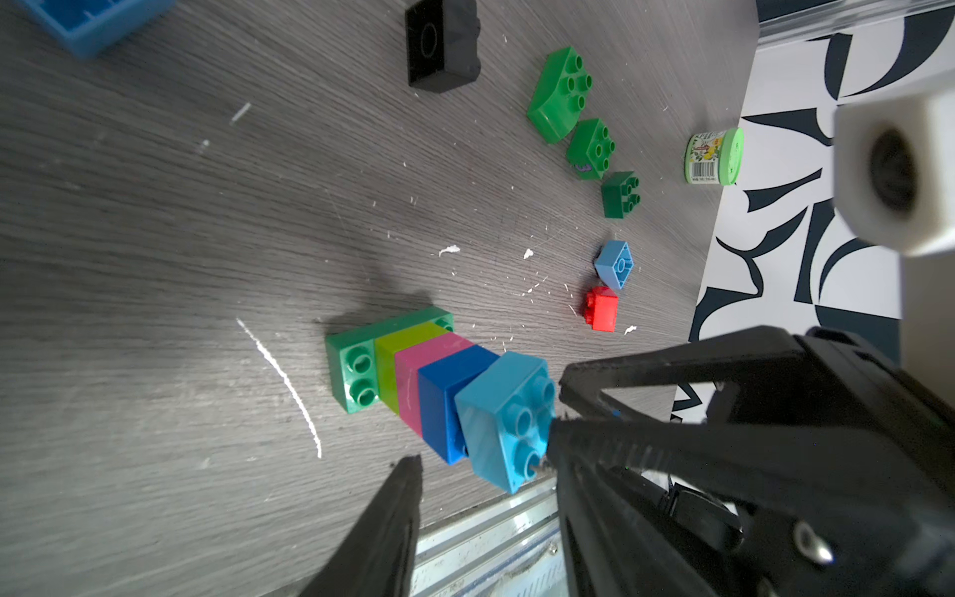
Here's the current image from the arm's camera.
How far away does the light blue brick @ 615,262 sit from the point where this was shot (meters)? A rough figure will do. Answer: 0.31 meters
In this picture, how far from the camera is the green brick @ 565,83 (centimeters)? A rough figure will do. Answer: 22 centimeters
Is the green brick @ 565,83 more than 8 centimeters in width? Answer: no
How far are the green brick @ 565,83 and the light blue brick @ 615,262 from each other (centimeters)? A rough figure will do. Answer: 15 centimeters
